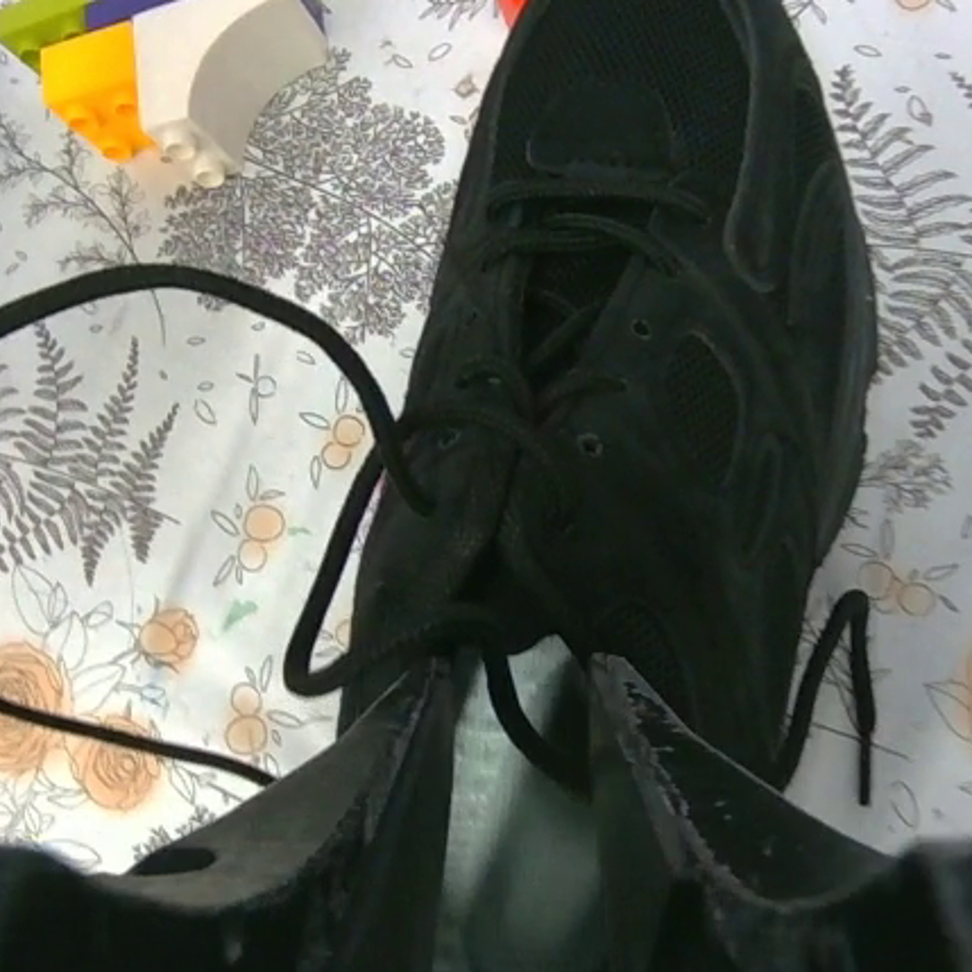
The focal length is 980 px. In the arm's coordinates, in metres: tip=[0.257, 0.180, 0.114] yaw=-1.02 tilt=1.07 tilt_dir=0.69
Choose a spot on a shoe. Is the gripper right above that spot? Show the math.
Shoe: pixel (610, 519)
Spot straight below the gripper: (528, 677)
Gap right in the picture ≈ 0.012 m
Gap up in the picture ≈ 0.027 m
Picture right, in the arm's axes = (cos(yaw), sin(yaw)) = (cos(-1.02), sin(-1.02)) = (0.523, -0.852)
Picture up, in the arm's axes = (-sin(yaw), cos(yaw)) = (0.852, 0.523)
Move = gap right × picture right + gap up × picture up = 0.012 × (0.523, -0.852) + 0.027 × (0.852, 0.523) = (0.029, 0.004) m
Target = tip + move = (0.257, 0.180) + (0.029, 0.004) = (0.286, 0.184) m
Length of the move = √(0.029² + 0.004²) = 0.029 m
Lined up (within 0.02 m)? 0.029 ≥ 0.02, so no
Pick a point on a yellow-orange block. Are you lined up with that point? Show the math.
Yellow-orange block: pixel (91, 96)
Spot straight below the gripper: (528, 677)
Gap right in the picture ≈ -0.152 m
Gap up in the picture ≈ 0.177 m
Picture right, in the arm's axes = (cos(yaw), sin(yaw)) = (cos(-1.02), sin(-1.02)) = (0.523, -0.852)
Picture up, in the arm's axes = (-sin(yaw), cos(yaw)) = (0.852, 0.523)
Move = gap right × picture right + gap up × picture up = -0.152 × (0.523, -0.852) + 0.177 × (0.852, 0.523) = (0.071, 0.222) m
Target = tip + move = (0.257, 0.180) + (0.071, 0.222) = (0.328, 0.402) m
Length of the move = √(0.071² + 0.222²) = 0.233 m
Lined up (within 0.02 m)? 0.233 ≥ 0.02, so no
